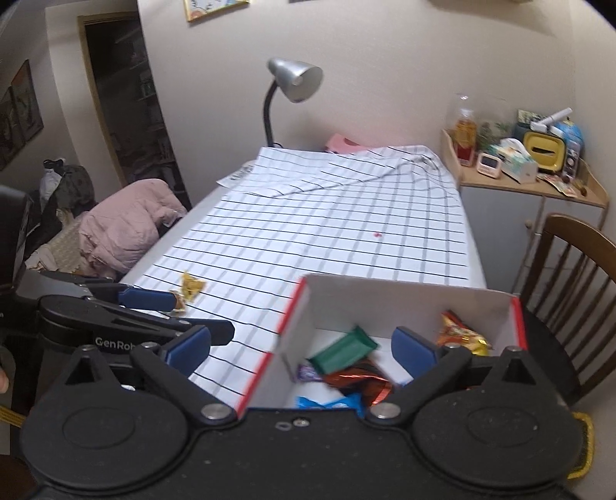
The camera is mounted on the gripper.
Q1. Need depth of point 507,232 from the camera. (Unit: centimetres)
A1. 72.8 centimetres

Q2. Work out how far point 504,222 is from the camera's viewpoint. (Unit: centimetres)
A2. 71.4 centimetres

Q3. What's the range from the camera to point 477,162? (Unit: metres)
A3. 0.713 metres

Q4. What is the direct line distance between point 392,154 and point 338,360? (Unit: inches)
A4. 29.6 inches

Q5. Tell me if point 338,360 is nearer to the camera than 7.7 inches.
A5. no

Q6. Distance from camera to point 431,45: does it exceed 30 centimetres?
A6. yes

